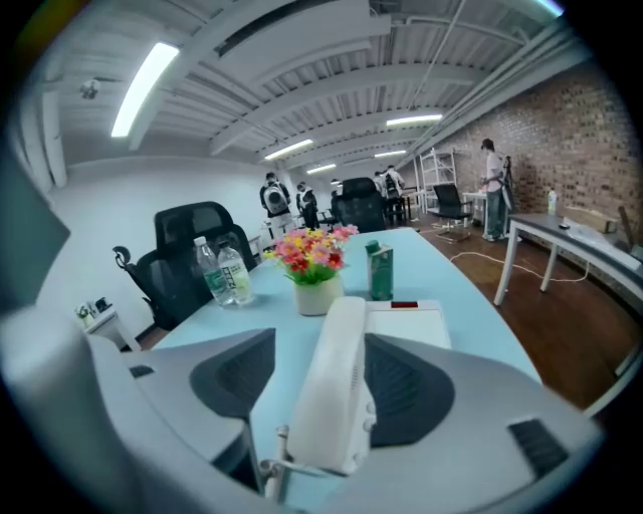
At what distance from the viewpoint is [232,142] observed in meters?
2.31

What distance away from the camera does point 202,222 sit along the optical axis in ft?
1.73

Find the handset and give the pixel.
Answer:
[338,380]

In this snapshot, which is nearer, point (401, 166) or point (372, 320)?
point (372, 320)

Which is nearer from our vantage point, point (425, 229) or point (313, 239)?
point (313, 239)

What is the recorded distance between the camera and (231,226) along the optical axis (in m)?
0.65

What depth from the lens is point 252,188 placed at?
3534mm

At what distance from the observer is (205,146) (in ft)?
7.38

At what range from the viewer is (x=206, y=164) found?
233.1cm

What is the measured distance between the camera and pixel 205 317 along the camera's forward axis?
0.39 meters

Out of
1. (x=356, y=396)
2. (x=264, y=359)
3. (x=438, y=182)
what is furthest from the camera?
(x=438, y=182)

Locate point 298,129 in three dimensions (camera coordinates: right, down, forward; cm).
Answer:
(-56.6, -311.4, 302.3)

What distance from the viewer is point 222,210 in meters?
0.59

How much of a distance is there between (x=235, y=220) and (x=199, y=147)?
5.724ft

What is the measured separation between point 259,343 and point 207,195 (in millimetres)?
3433

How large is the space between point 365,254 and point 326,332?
1.466 ft

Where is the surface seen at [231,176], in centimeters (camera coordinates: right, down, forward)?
(-207.5, -185.5, 293.7)

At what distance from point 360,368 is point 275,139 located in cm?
445.4
